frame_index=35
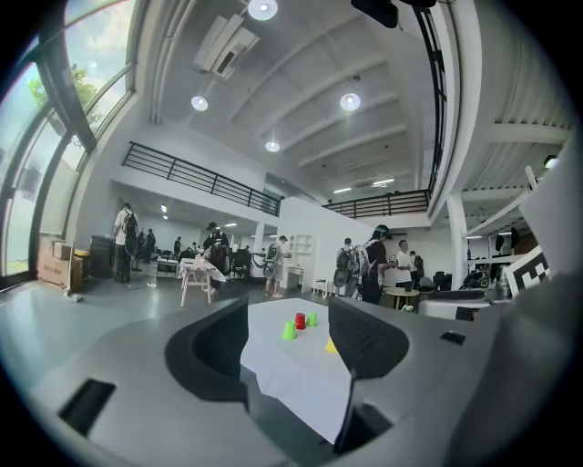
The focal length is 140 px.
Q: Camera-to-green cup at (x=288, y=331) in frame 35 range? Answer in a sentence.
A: I'd estimate 1.9 feet.
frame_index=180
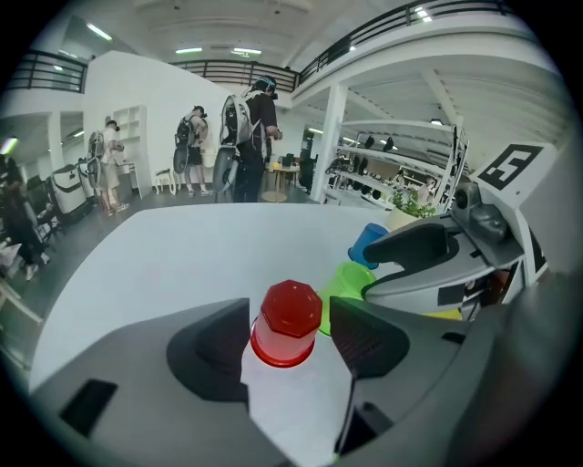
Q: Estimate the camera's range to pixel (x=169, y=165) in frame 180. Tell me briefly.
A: Depth: 9.0 feet.
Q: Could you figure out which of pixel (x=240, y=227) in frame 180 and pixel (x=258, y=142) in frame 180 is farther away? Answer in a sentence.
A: I think pixel (x=258, y=142) in frame 180.
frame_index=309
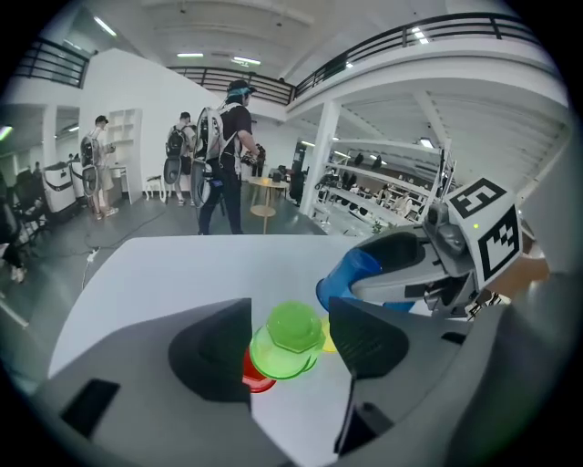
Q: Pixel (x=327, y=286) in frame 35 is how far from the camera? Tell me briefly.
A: Approximately 15.1 feet.
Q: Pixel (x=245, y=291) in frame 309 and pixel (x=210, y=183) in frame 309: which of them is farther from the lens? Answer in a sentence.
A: My answer is pixel (x=210, y=183) in frame 309.
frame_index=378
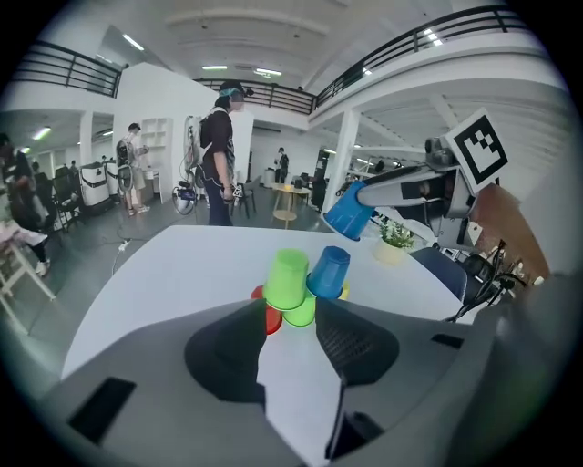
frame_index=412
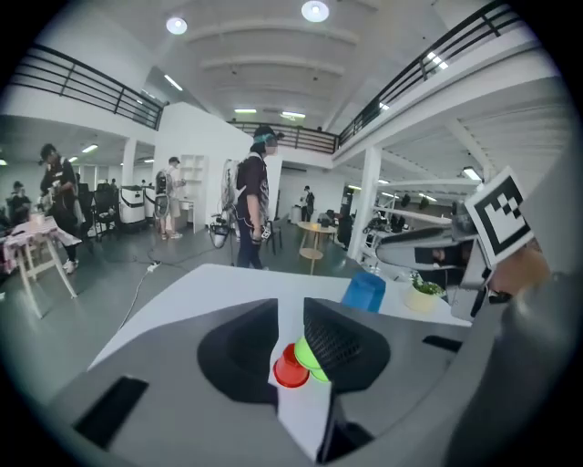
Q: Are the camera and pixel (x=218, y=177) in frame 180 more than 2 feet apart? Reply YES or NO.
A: YES.
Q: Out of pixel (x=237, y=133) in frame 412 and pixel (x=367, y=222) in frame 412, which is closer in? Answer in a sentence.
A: That's pixel (x=367, y=222) in frame 412.
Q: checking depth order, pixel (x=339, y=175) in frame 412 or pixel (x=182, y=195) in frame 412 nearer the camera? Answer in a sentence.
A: The closer one is pixel (x=182, y=195) in frame 412.
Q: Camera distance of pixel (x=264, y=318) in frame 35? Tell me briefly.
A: 2.6 feet.
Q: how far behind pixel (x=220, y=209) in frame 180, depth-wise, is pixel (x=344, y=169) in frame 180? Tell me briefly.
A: Approximately 7.8 feet.
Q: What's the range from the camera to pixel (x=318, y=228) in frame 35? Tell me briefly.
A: 18.7 feet.
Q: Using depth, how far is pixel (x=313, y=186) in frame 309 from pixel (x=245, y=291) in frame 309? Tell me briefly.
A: Estimated: 10.4 feet.
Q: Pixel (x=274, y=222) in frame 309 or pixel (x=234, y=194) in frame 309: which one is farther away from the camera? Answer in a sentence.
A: Pixel (x=274, y=222) in frame 309 is the farther one.
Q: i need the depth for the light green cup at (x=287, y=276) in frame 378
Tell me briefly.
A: About 0.6 feet.
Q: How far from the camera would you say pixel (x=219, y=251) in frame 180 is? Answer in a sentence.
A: The depth is 0.9 feet.
